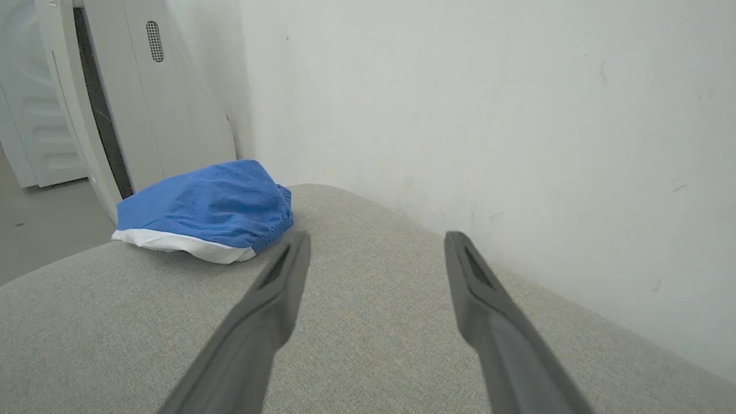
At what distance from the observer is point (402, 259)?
0.405 meters

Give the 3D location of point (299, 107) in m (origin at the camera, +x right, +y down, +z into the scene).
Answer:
(-0.161, -0.233, 0.821)

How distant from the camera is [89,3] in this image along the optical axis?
0.650 metres

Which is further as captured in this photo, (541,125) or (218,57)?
(218,57)

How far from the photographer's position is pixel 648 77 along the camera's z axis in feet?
1.175

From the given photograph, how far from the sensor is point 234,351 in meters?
0.071

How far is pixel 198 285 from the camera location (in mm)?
347

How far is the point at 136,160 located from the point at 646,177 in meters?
0.987

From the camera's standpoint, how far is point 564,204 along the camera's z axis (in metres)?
0.468

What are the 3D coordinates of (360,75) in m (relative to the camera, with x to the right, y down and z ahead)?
(-0.015, -0.249, 0.655)

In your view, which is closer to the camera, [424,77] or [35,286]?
[35,286]

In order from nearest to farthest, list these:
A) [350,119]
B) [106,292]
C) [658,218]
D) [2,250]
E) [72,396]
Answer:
[72,396], [106,292], [658,218], [350,119], [2,250]

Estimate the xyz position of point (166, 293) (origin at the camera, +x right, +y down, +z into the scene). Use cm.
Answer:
(-19.0, 8.2, 33.7)

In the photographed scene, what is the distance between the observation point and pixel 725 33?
0.303 metres

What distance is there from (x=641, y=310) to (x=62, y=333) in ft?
2.070

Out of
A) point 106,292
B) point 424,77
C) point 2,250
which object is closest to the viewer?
point 106,292

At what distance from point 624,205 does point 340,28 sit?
1.801 feet

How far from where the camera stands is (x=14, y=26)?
3.334 ft

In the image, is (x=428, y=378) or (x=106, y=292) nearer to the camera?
(x=428, y=378)

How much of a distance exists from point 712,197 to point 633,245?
0.325ft

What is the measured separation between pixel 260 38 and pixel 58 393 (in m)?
0.797

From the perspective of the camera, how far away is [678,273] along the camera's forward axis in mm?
399

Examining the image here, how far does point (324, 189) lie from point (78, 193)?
121.5 centimetres
